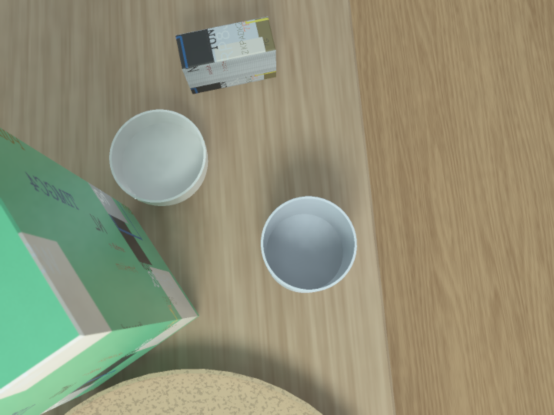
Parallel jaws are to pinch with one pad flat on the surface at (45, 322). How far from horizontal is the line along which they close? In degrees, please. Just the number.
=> 90
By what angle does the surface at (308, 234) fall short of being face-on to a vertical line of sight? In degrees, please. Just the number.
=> 0
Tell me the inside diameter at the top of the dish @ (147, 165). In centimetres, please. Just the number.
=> 6
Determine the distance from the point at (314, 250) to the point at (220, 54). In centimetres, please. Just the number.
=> 15
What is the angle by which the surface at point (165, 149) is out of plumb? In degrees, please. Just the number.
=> 90
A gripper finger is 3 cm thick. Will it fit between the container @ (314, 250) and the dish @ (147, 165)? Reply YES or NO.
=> YES
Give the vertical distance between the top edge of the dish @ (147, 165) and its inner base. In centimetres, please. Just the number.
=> 2
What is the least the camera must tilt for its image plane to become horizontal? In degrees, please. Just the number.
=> 10
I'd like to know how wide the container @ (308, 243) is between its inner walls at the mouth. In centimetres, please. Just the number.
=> 5
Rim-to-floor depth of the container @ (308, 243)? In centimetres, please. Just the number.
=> 5
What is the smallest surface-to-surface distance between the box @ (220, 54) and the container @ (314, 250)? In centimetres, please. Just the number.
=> 10
